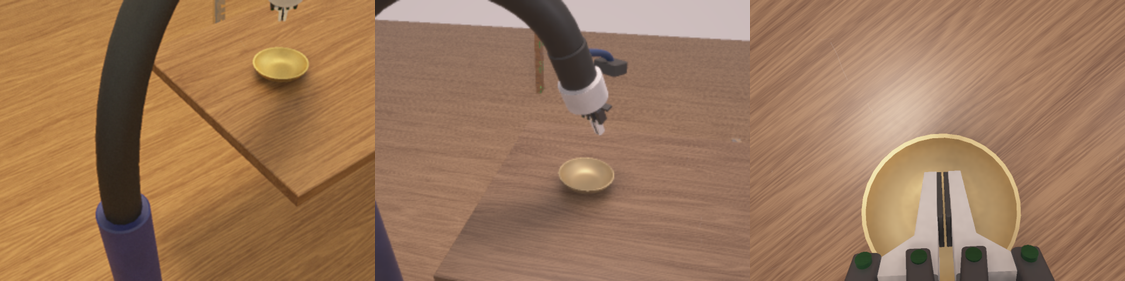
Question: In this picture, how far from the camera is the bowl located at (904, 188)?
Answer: 229 millimetres.

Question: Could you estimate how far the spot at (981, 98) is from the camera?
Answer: 233 millimetres.

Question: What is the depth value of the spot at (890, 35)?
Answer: 229 millimetres.

